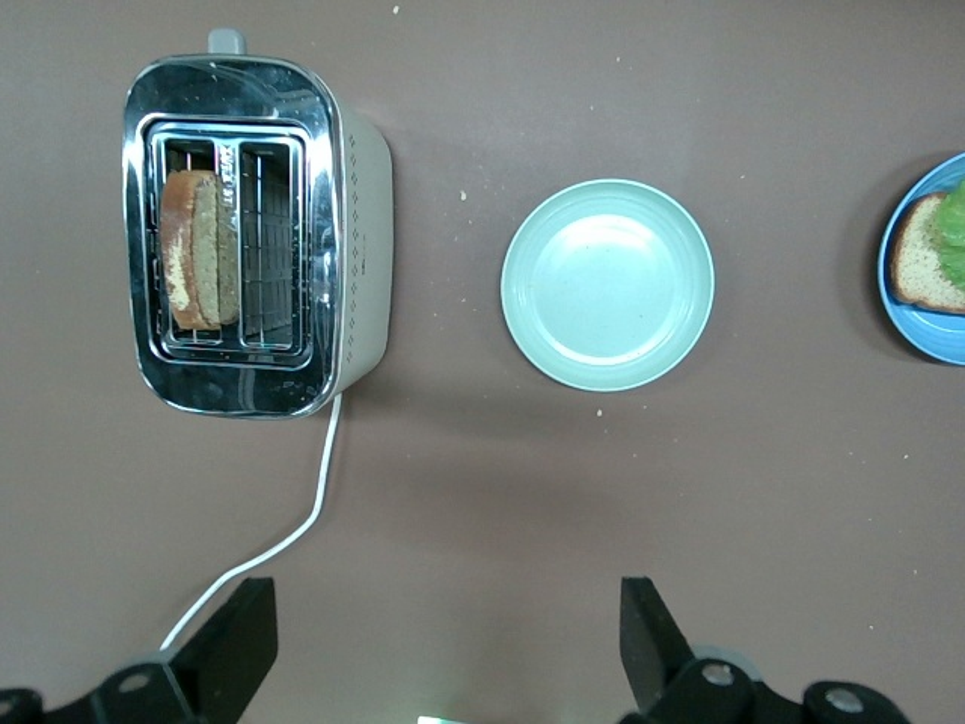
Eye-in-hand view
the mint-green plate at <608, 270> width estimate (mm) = 199
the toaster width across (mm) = 208
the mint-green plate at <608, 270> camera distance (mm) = 562
